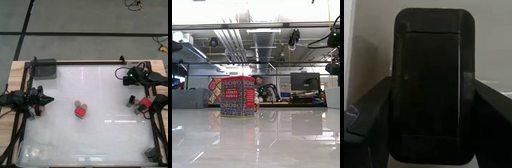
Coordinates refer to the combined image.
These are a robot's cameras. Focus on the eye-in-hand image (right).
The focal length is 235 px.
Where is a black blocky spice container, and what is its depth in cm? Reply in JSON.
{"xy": [432, 82], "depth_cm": 8.5}
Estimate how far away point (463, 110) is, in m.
0.083
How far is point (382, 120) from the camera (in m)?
0.074
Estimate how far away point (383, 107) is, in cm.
7.7
